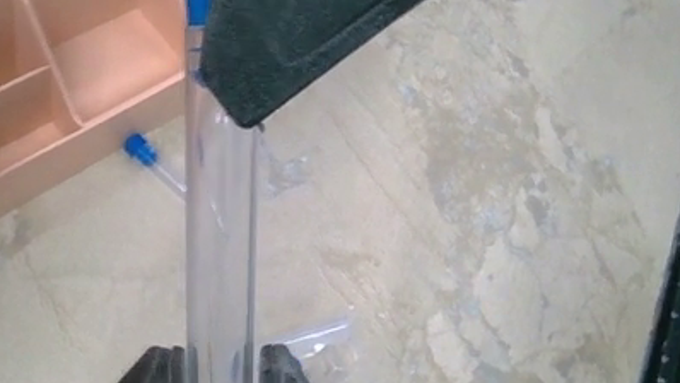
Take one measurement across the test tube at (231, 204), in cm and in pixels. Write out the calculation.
True span ≈ 1.2 cm
Endpoints: (187, 204), (256, 204)
Span in pixels = 256 - 187 = 69 px
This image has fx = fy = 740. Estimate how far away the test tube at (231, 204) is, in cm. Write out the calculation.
Depth = focal length × true span / span in pixels = 740 × 1.2 / 69 = 12.9 cm
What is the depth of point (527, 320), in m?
0.438
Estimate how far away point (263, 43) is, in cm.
11.0
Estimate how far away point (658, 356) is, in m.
0.446
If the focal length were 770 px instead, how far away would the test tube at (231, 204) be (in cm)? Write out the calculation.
Depth = focal length × true span / span in pixels = 770 × 1.2 / 69 = 13.4 cm
